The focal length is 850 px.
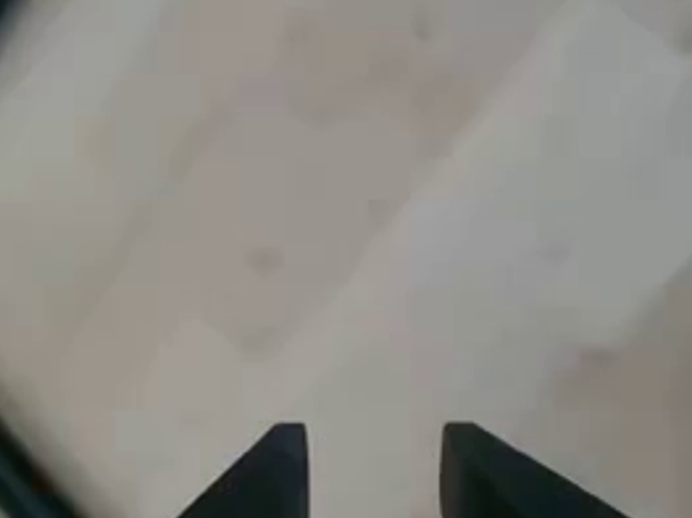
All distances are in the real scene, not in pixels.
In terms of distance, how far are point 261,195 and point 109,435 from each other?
129mm

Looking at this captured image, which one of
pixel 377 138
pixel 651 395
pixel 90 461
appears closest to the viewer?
pixel 651 395

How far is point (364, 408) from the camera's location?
1.127 ft

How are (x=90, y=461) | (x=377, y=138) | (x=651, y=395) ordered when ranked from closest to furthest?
(x=651, y=395) → (x=377, y=138) → (x=90, y=461)

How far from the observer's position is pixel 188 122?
0.369 meters

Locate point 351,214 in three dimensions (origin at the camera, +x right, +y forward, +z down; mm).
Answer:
(1, 347, -18)

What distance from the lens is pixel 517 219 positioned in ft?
1.081

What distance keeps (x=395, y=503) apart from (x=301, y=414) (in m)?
0.053

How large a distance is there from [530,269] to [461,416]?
6.3 cm

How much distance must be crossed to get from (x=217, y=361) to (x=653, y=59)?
20.7 cm

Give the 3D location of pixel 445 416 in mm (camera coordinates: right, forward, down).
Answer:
(39, 334, 62)

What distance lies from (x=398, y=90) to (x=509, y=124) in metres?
0.046

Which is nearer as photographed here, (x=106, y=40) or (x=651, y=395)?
(x=651, y=395)

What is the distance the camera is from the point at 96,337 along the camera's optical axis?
0.379 meters

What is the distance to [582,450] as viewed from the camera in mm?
320

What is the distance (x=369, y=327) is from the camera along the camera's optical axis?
0.344m

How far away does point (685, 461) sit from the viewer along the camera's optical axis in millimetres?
310

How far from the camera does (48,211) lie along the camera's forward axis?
388 mm

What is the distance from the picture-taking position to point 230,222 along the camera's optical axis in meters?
0.362

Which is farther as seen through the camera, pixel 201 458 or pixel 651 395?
pixel 201 458

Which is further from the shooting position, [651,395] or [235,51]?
[235,51]

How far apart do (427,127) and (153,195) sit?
0.123 meters

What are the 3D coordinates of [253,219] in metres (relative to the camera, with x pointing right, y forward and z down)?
(-0.039, 0.359, -0.016)
